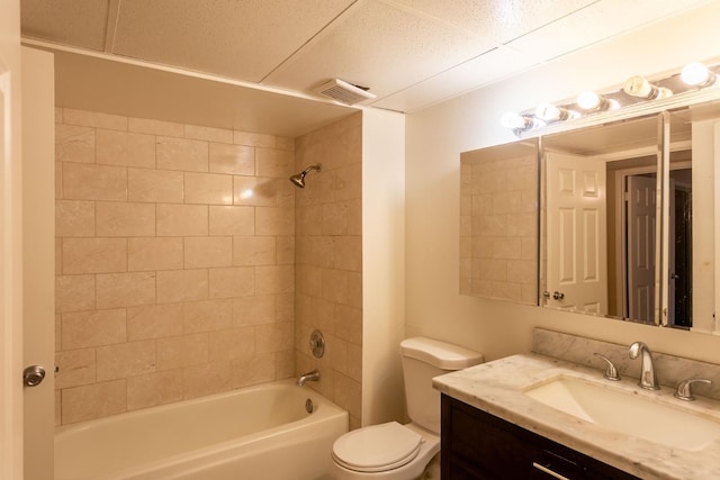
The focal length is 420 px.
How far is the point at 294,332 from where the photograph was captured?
3.09m

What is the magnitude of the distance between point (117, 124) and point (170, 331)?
1282 millimetres

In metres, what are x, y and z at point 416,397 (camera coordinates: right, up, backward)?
(0.29, -0.82, -2.18)

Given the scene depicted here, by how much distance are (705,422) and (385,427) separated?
133cm

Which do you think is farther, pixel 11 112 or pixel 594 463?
pixel 594 463

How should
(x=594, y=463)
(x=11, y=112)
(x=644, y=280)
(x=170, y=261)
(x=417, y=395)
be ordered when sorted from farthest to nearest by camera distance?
1. (x=170, y=261)
2. (x=417, y=395)
3. (x=644, y=280)
4. (x=594, y=463)
5. (x=11, y=112)

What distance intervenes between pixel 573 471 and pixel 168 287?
7.67 feet

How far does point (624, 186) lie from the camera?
1545mm

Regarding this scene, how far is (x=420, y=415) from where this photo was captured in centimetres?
217

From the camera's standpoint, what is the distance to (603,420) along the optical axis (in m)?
1.47

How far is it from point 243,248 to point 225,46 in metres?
1.49

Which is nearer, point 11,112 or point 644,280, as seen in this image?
point 11,112

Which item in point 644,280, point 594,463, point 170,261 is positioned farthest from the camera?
point 170,261

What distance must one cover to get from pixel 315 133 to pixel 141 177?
1.11 m

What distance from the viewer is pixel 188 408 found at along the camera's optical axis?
2639 millimetres

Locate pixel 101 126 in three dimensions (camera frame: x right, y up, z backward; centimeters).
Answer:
(-149, 65, -242)

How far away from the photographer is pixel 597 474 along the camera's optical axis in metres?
1.09

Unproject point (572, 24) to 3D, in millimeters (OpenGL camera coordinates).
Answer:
(747, 761, -1482)

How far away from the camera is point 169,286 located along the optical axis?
8.63 ft

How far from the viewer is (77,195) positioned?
7.76 feet

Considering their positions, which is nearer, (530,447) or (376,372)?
(530,447)

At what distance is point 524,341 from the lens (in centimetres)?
192

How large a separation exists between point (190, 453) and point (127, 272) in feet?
3.75
